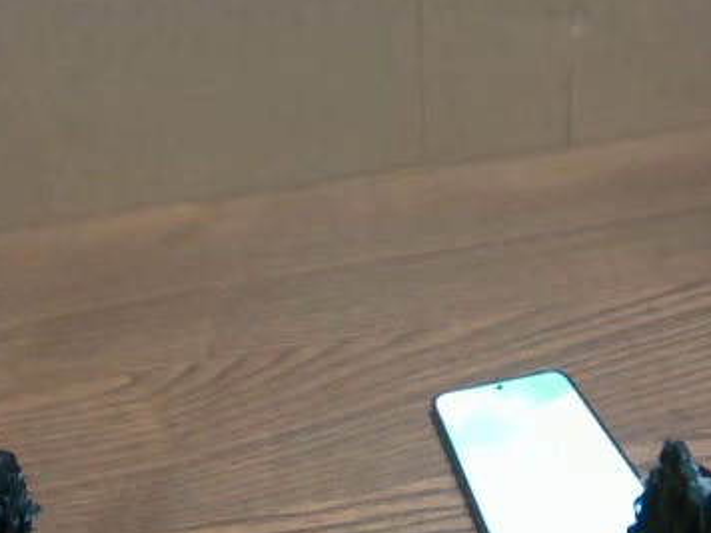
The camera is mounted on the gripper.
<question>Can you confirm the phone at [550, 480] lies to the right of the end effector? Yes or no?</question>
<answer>yes</answer>
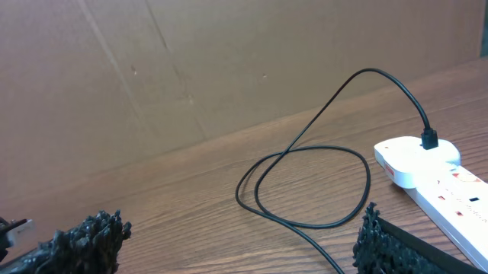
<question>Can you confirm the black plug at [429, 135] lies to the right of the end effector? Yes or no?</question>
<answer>yes</answer>
